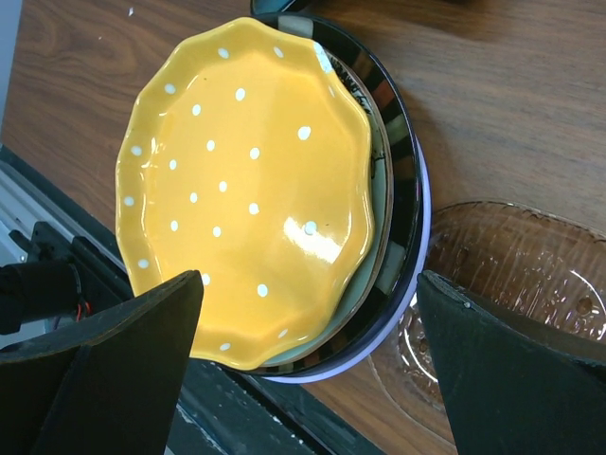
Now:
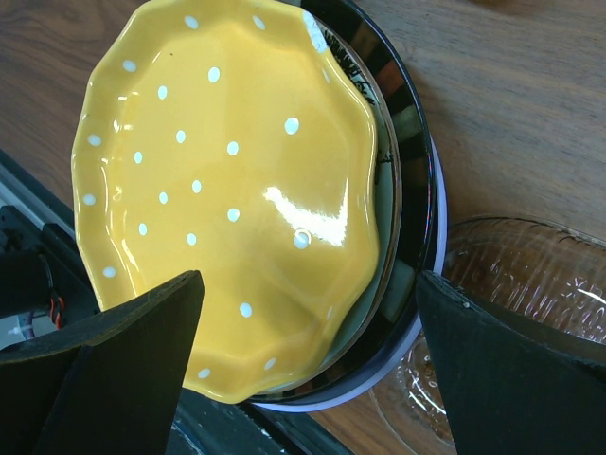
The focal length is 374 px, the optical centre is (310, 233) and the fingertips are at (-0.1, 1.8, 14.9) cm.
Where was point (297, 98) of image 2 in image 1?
[309, 111]
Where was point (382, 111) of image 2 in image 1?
[376, 118]
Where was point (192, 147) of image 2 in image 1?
[220, 154]
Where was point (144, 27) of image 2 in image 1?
[184, 58]
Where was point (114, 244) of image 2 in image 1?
[148, 239]
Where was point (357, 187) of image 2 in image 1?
[357, 181]
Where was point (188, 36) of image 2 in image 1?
[220, 64]
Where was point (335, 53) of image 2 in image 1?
[339, 75]
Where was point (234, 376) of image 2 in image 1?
[251, 348]
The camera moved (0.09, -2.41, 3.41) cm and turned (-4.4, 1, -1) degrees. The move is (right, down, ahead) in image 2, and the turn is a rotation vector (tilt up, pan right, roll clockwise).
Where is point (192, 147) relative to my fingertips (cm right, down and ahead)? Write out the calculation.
Same point in image 1: (220, 154)
Lens distortion: small
Corrected for the turn = (220, 154) rotated by (4.4, -1, 1) degrees = (213, 121)
Shift in y = 121 - 147 = -26 px
Pixels from centre = 121 - 233 = -112 px
Depth = (focal length * move down - pixels from centre * move ahead) / shift = (374 * (-2.41) - (-112) * 3.41) / (-26) = (-901.34 - (-381.92)) / (-26) = -519.42 / (-26) = 20.0 cm
Right of the camera = (x - centre x) * depth / focal length = (192 - 310) * 20.0 / 374 = -6.3 cm
Down from the camera = (y - centre y) * depth / focal length = (147 - 233) * 20.0 / 374 = -4.6 cm
Offset = (right, down, depth) - fingertips = (-6.3, -4.6, 20.0) - (-0.1, 1.8, 14.9) = (-6.2, -6.4, 5.1) cm
If I closed now, would that point be between the fingertips? no
